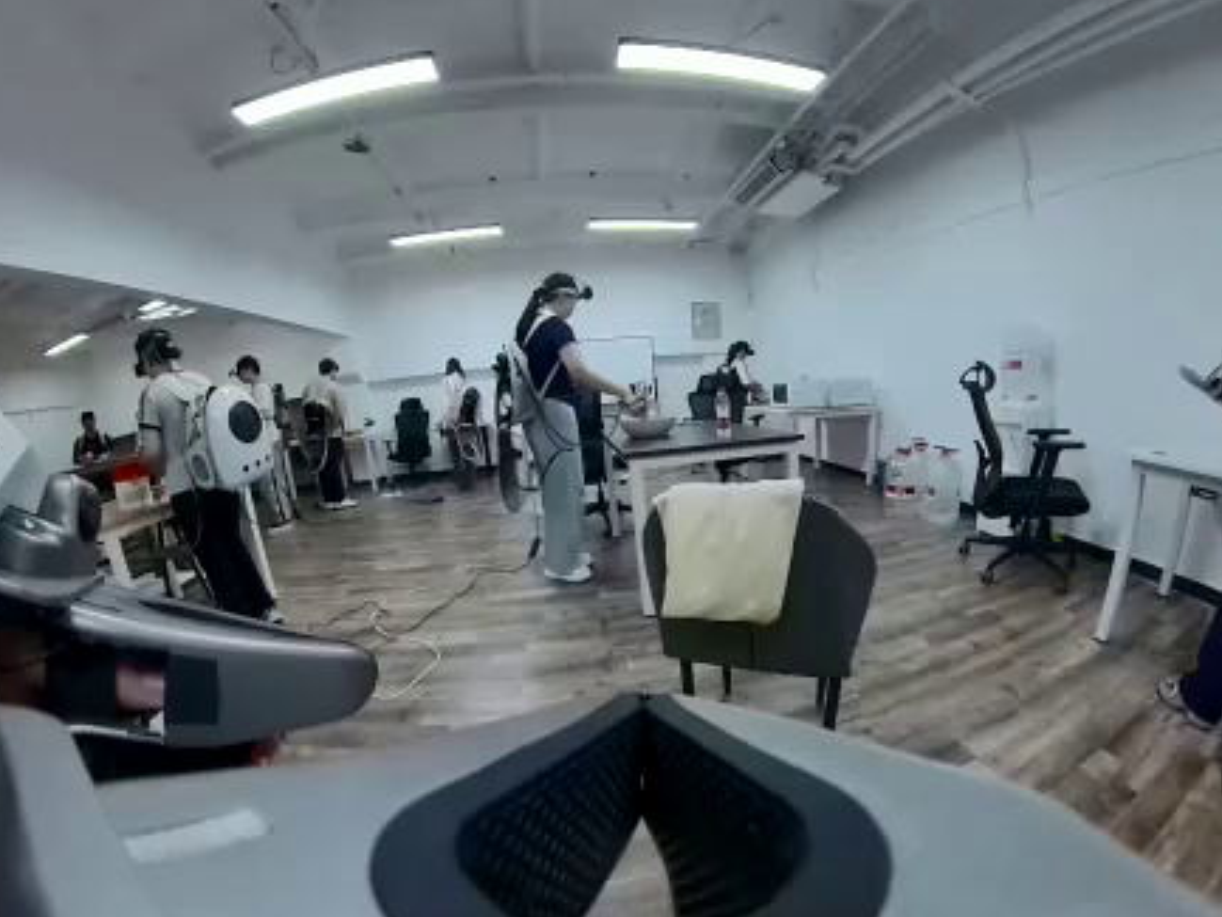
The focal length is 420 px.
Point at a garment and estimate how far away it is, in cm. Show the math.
Location: (554, 438)
Edges: (548, 396), (570, 570)
Span in the image = sqrt((570 - 548)^2 + (570 - 396)^2) = 175 px
True span ≈ 88.2 cm
Depth = focal length * true span / span in the image = 420 * 88.2 / 175 = 211.7 cm
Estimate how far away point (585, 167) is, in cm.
373.6
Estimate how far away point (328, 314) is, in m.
4.139
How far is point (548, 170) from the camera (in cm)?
370.7
